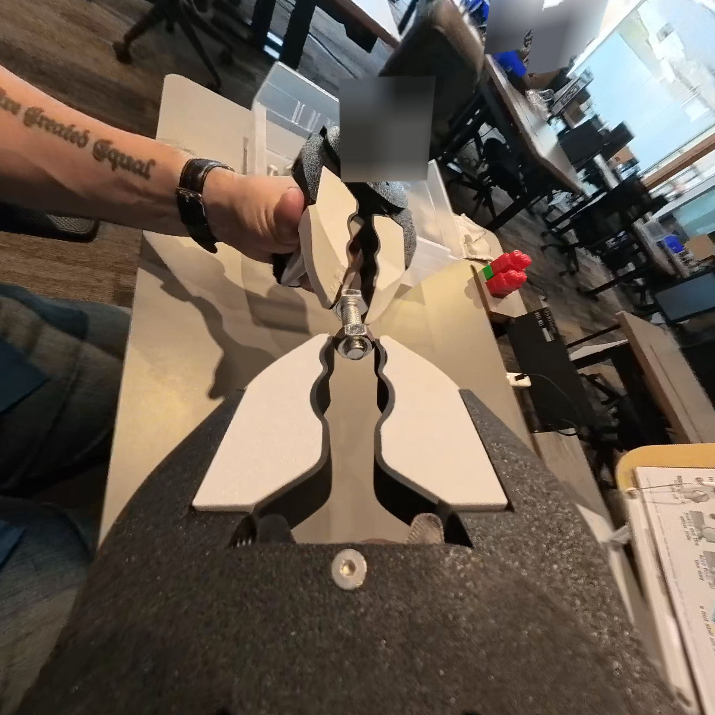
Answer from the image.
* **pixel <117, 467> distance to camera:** 0.226 m
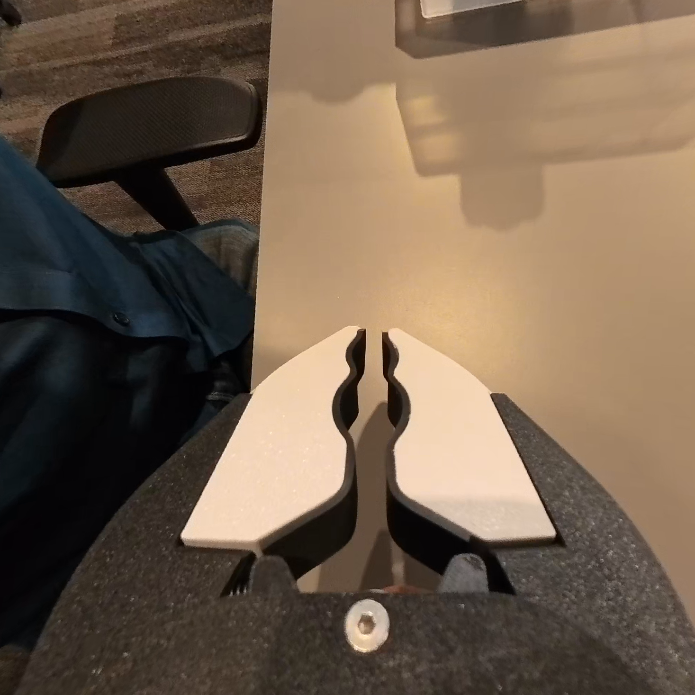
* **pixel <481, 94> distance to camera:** 0.242 m
